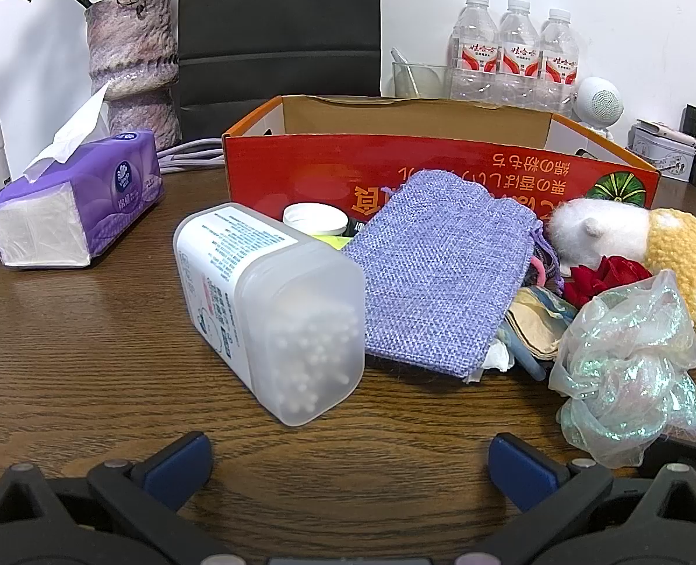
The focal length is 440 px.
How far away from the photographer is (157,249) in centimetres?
29.5

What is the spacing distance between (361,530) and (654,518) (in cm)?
9.3

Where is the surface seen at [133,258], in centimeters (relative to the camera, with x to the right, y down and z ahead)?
(-15.2, -2.0, 28.4)

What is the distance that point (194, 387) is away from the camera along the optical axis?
7.09 inches

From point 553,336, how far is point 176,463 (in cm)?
15.4

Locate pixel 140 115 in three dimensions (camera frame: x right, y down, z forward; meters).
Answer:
(-0.283, -0.238, 0.522)

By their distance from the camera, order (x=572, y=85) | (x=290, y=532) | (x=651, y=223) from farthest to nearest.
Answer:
(x=572, y=85) > (x=651, y=223) > (x=290, y=532)

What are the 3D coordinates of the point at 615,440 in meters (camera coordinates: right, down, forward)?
(0.092, 0.051, 0.121)

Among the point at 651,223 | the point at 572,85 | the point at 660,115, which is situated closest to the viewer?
the point at 651,223

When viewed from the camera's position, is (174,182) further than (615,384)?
Yes

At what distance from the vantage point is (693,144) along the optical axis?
539mm

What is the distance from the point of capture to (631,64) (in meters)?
0.549

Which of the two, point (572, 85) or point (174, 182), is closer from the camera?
point (174, 182)

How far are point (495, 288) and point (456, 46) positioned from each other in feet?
1.665

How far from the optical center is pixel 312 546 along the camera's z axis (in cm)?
11.9

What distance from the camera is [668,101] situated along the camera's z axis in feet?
1.873

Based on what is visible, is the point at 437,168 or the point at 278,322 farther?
the point at 437,168

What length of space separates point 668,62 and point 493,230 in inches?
26.90

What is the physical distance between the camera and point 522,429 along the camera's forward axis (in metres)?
0.158

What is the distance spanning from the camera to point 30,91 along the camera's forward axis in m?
0.582

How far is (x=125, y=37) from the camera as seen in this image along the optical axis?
17.71 inches

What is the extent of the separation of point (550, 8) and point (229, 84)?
487mm

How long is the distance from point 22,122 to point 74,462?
783 mm
